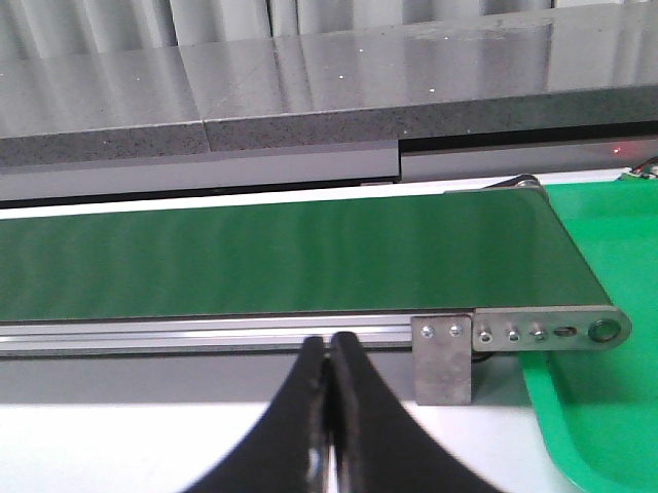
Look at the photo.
<question>Give the vertical distance between the gripper's pointing direction and the green tray at pixel x=594, y=400 in the hand-mounted camera view.</question>
<answer>down by 127 millimeters</answer>
<question>What forward advance puts the fingertips level with the green tray at pixel x=594, y=400?</question>
<answer>153 millimeters</answer>
<question>Should the jaws be shifted right to match up with the green tray at pixel x=594, y=400? Return a boolean.</question>
<answer>true</answer>
